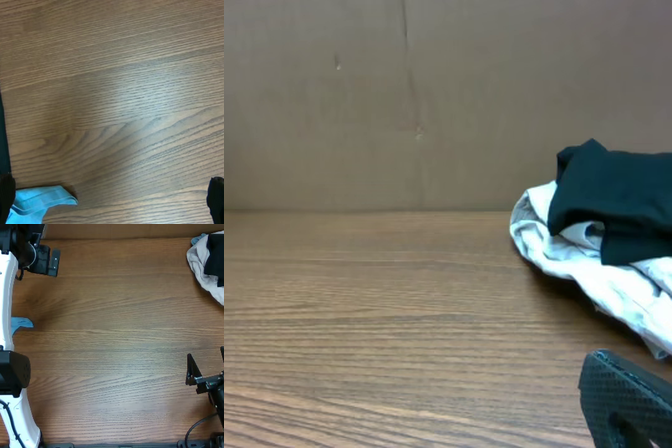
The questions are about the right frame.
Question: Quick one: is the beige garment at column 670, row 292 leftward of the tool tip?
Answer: No.

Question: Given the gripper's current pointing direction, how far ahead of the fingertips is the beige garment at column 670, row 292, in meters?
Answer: About 0.194 meters.

